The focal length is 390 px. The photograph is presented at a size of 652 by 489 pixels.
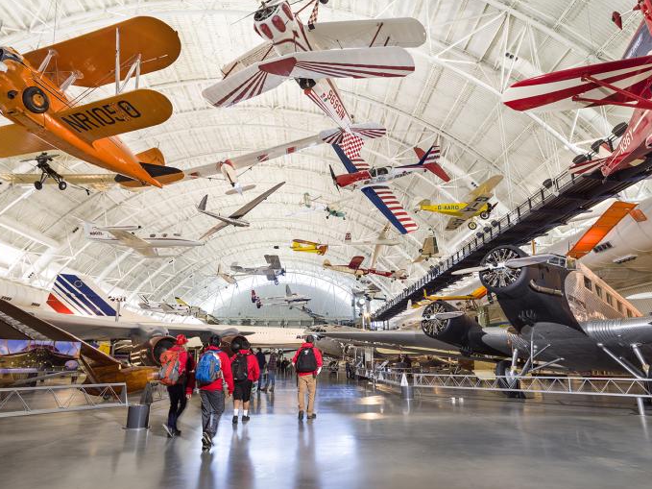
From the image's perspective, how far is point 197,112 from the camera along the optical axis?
87.0ft

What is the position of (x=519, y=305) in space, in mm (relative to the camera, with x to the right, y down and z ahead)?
(5537, 1735, 11536)

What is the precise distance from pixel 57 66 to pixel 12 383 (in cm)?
779

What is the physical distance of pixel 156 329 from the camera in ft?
45.7

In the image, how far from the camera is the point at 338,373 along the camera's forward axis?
33749mm

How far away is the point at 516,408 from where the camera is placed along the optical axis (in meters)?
10.2

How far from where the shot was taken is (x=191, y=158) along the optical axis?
31.1 meters

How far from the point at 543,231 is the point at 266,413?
17730mm

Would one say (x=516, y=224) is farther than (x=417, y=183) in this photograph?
No

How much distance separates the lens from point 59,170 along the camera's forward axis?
26.9 meters

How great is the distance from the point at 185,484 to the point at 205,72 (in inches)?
955

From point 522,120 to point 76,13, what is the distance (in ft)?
77.3

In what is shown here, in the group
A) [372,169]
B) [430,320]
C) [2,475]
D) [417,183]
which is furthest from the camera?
[417,183]

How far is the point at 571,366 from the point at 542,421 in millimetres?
6587

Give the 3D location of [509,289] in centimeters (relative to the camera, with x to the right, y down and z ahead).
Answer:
(519, 128, 1143)

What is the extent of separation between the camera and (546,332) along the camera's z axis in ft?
38.6

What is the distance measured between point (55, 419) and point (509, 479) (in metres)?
8.61

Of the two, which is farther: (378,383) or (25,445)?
(378,383)

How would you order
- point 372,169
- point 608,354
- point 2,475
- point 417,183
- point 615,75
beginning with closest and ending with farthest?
point 2,475
point 615,75
point 608,354
point 372,169
point 417,183

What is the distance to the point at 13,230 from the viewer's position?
91.0ft

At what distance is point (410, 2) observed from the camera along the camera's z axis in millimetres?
18664

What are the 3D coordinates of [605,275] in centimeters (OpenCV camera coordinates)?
(1652, 182, 2410)

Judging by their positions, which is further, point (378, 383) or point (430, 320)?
point (378, 383)
